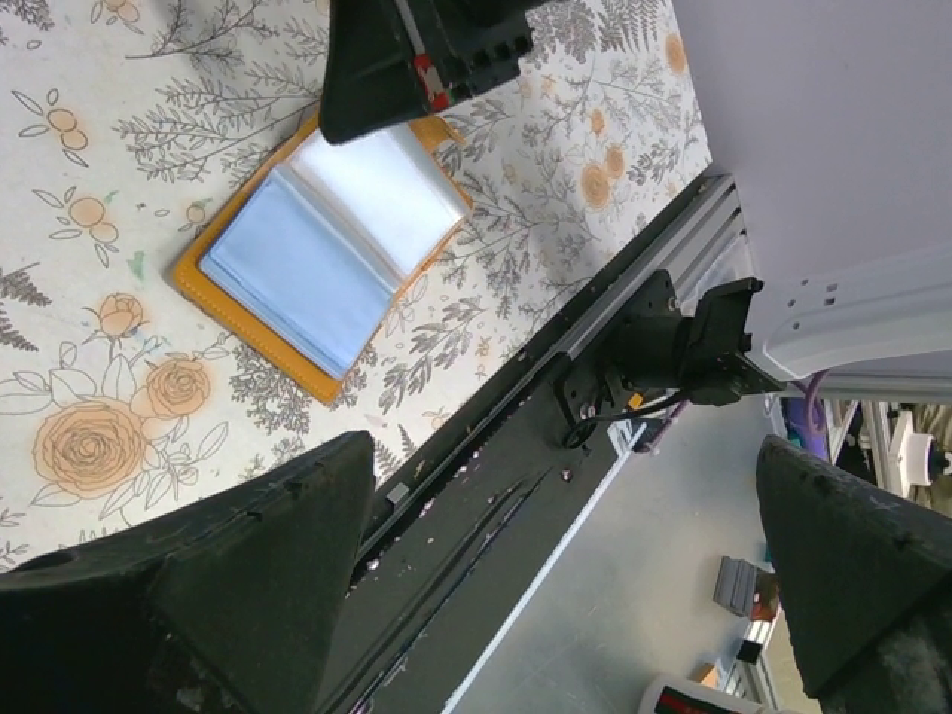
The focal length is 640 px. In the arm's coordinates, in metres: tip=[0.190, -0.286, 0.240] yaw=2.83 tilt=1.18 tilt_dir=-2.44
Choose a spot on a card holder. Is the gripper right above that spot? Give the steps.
Card holder: at (313, 383)
Spot straight below the gripper: (164, 412)
Gap right in the picture: about 0.070 m
Gap up in the picture: about 0.014 m
Picture right, in the arm's axes = (cos(yaw), sin(yaw)) = (cos(2.83), sin(2.83)) = (-0.952, 0.307)
Picture up, in the arm's axes = (-sin(yaw), cos(yaw)) = (-0.307, -0.952)
Move = gap right * picture right + gap up * picture up = 0.070 * (-0.952, 0.307) + 0.014 * (-0.307, -0.952) = (-0.071, 0.008) m
Goal = tip + move = (0.190, -0.286) + (-0.071, 0.008) = (0.119, -0.278) m
Distance to move = sqrt((-0.071)^2 + 0.008^2) = 0.071 m
Lined up (within 0.02 m)? 0.071 >= 0.02, so no
